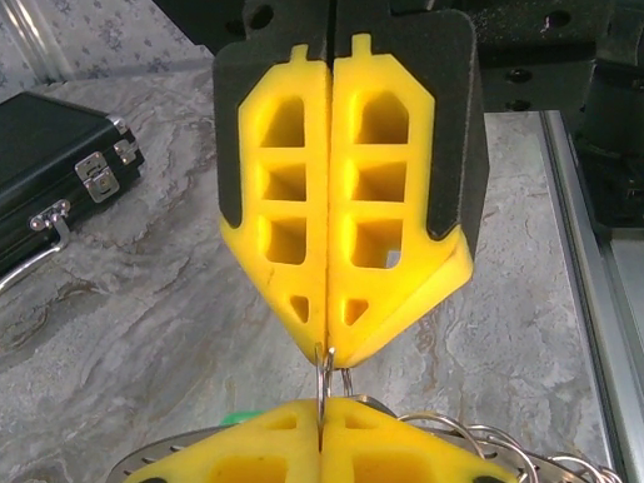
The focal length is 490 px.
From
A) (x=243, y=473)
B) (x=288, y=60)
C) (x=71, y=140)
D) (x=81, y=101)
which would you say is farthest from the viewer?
(x=81, y=101)

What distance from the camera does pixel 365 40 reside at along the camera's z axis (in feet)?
0.300

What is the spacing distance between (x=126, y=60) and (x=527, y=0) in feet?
2.648

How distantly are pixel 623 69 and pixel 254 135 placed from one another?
31.2 centimetres

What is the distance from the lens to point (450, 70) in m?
0.086

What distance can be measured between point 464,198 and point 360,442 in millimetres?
47

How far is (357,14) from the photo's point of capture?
0.301 feet

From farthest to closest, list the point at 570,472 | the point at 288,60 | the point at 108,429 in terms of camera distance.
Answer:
the point at 108,429
the point at 570,472
the point at 288,60

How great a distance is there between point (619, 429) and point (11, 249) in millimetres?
431

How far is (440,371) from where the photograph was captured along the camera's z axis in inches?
10.90

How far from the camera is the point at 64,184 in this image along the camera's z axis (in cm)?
40.5

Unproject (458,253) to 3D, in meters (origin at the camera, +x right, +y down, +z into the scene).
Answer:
(0.025, 0.002, 0.092)

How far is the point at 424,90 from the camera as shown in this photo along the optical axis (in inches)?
3.46

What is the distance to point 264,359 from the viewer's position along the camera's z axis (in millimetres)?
302

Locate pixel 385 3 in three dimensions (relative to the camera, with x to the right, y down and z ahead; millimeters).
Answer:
(12, -43, 90)

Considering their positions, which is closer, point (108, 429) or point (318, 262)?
point (318, 262)

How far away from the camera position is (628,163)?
0.357 meters

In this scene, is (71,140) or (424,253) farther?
(71,140)

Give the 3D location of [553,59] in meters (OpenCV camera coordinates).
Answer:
(0.055, -0.043, 0.118)

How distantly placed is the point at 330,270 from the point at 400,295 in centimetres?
1.5

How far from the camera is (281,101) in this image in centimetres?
10.0

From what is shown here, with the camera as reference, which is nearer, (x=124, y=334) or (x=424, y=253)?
(x=424, y=253)

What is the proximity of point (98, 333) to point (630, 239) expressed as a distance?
36.8 cm
